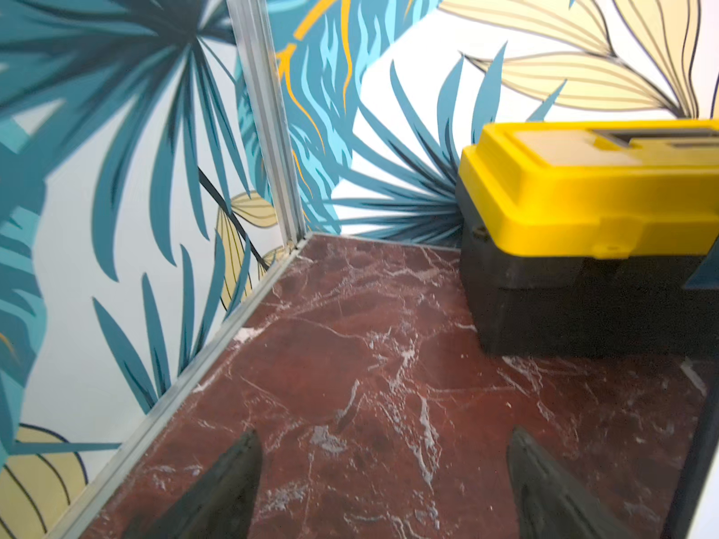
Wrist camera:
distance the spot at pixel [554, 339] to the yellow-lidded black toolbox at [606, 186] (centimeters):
14.4
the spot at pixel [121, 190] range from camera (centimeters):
28.8
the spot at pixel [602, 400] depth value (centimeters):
25.8
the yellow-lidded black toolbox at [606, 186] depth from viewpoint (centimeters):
18.8
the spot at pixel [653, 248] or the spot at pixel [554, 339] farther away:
spot at pixel [554, 339]
